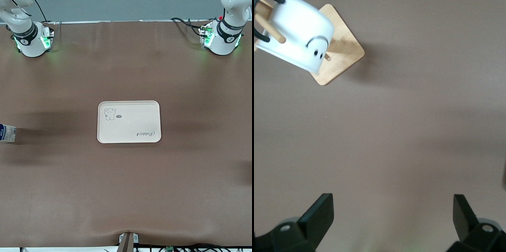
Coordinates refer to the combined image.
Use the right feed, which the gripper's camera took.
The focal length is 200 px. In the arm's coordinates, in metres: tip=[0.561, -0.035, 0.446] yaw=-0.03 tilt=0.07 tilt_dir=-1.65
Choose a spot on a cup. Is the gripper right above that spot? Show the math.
Cup: pixel (297, 32)
Going straight down, the gripper lands at: (403, 124)
Offset right in the image ~ -0.145 m
Offset up in the image ~ 0.180 m
Image right, in the arm's axes = (cos(yaw), sin(yaw)) = (cos(-0.03), sin(-0.03)) = (1.000, -0.030)
Image up, in the arm's axes = (-sin(yaw), cos(yaw)) = (0.030, 1.000)
Move = offset right * image right + offset up * image up = -0.145 * (1.000, -0.030) + 0.180 * (0.030, 1.000) = (-0.140, 0.184) m
Target = tip + move = (0.561, -0.035) + (-0.140, 0.184) = (0.421, 0.149) m
Length of the move = sqrt((-0.140)**2 + 0.184**2) = 0.231 m
Lined up (within 0.02 m)? 0.231 >= 0.02, so no
